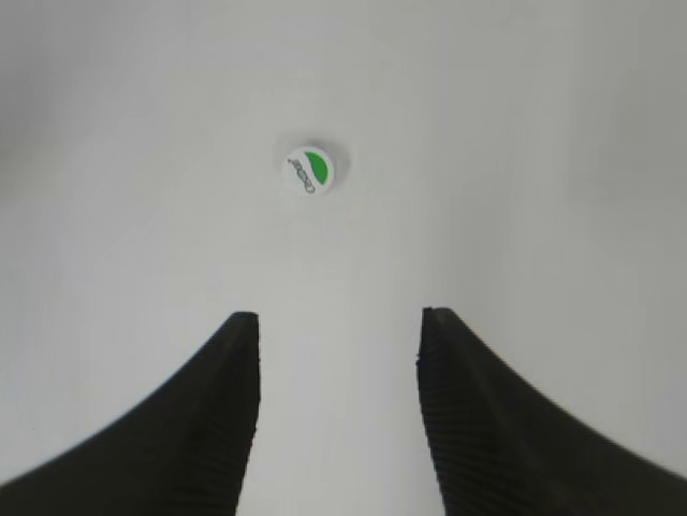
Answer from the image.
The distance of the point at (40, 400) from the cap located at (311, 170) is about 0.21m.
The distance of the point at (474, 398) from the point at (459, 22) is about 0.26m.
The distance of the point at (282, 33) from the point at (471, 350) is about 0.25m.
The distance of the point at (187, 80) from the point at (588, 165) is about 0.23m.
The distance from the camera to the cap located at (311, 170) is 0.29m.
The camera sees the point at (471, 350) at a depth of 0.10m.
